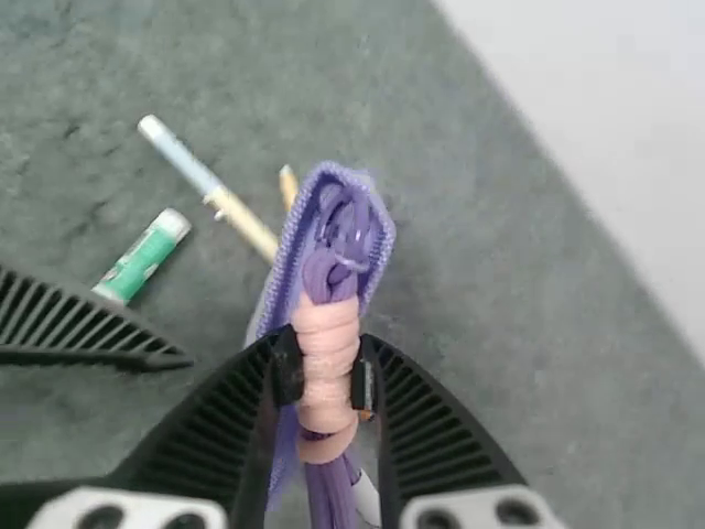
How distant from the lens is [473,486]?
0.080m

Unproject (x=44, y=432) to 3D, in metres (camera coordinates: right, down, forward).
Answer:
(-0.176, 0.093, 0.276)

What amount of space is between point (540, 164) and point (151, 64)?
0.334m

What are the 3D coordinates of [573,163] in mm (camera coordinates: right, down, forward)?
(194, -94, 459)

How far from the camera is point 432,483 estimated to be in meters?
0.082

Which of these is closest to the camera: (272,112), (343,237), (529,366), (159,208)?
(343,237)

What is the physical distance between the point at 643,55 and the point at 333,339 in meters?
0.373

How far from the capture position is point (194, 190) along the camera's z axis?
33.1cm

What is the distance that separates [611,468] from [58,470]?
414mm

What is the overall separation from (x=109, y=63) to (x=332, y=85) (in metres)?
0.155

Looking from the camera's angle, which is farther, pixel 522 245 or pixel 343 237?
pixel 522 245

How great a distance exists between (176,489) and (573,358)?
41.7 centimetres

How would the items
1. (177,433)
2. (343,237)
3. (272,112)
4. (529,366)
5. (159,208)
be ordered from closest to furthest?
(177,433) → (343,237) → (159,208) → (272,112) → (529,366)

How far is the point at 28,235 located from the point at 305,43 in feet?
0.777

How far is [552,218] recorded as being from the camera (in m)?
0.453

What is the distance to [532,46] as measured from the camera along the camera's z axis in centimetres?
41.8

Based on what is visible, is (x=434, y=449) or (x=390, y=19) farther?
(x=390, y=19)

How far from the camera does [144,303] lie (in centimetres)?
30.7

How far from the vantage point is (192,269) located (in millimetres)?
322

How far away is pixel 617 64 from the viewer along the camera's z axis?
1.249ft

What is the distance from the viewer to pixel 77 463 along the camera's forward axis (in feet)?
0.916

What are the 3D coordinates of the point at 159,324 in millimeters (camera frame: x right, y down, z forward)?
(-126, 36, 308)
